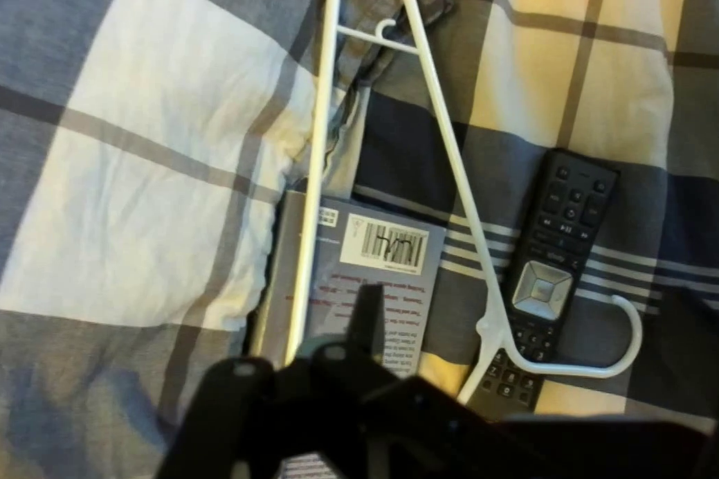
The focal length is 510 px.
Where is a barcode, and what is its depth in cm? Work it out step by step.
Pixel: (391, 256)
Opposite edges: (389, 261), (397, 228)
Apparent span = sqrt((397 - 389)^2 + (261 - 228)^2) = 34 px
True span: about 2.1 cm
Depth = focal length * true span / apparent span = 510 * 2.1 / 34 = 31.5 cm
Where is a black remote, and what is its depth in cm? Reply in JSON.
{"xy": [560, 228], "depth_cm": 33.2}
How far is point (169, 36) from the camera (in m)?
0.22
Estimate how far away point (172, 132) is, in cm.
22.3
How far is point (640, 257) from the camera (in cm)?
34.7
